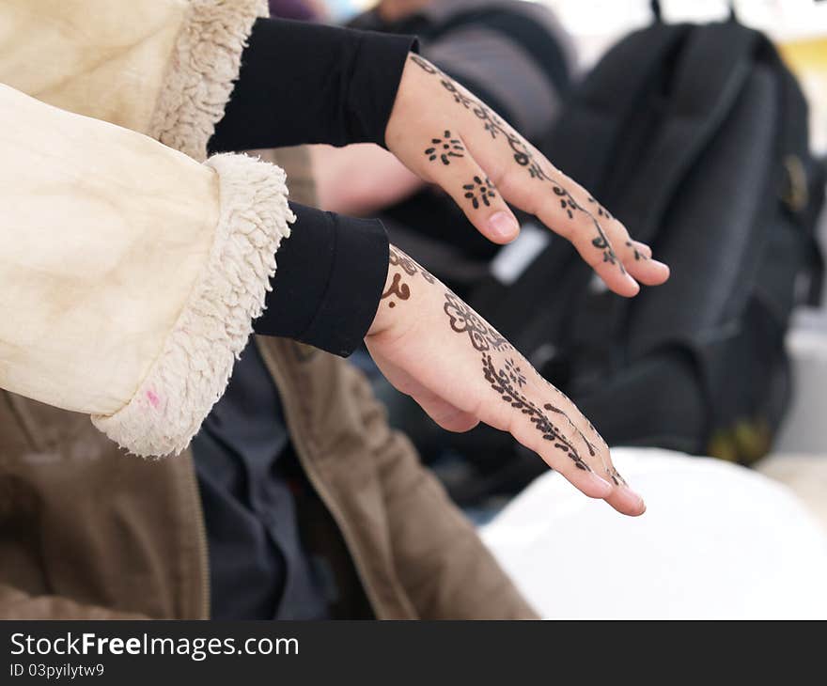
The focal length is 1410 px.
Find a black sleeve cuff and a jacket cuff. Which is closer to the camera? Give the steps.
Black sleeve cuff: pixel (311, 86), depth: about 84.3 cm
Jacket cuff: pixel (210, 313), depth: about 72.2 cm
Depths: 72.2 < 84.3
Closer to the camera: jacket cuff
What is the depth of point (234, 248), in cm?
72.0
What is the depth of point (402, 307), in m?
0.749
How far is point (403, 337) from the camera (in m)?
0.751
